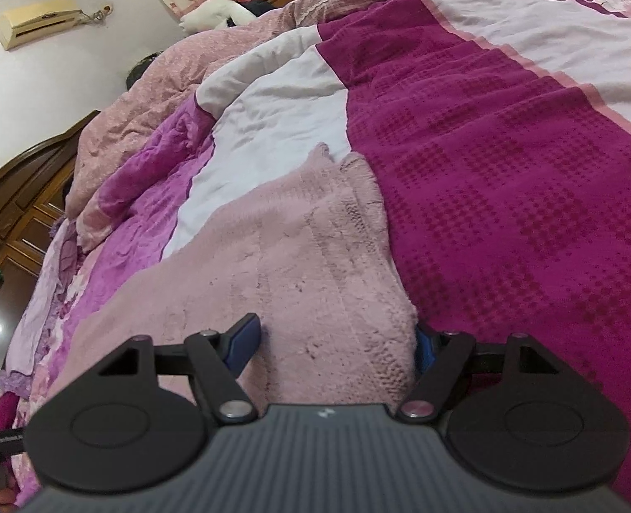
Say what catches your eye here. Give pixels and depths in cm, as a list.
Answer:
- dark magenta waffle blanket (511, 188): 14.2 cm

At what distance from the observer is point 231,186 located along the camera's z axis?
14.49 inches

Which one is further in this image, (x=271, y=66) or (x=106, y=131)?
(x=106, y=131)

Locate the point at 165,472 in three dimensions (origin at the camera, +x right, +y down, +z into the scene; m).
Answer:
(-0.025, 0.036, 0.038)

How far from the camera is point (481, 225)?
143 millimetres

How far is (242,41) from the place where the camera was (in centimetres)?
83.1

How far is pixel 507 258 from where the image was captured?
0.125 m

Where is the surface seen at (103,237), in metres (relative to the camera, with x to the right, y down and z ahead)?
(-0.594, -0.046, 0.722)

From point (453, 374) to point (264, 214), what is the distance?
194 mm

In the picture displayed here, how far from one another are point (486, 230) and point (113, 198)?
0.783m

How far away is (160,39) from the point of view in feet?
6.373

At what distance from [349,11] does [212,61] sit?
1.704ft

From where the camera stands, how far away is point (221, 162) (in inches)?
17.70

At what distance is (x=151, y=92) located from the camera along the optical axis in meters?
0.841

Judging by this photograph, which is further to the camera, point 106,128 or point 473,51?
point 106,128

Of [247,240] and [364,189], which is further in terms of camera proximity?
[247,240]

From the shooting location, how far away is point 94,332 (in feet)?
1.037

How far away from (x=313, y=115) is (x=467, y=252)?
309 millimetres
